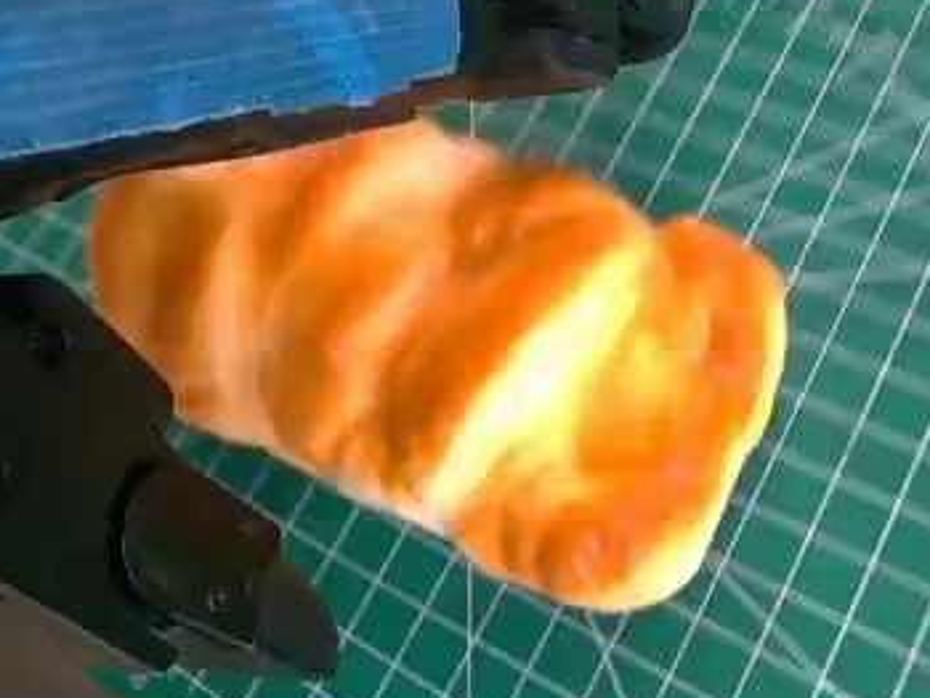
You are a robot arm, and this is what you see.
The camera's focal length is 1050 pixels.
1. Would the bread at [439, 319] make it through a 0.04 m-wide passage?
no
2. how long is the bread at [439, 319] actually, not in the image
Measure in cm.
about 10.4 cm
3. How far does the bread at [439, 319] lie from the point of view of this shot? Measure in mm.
about 145 mm
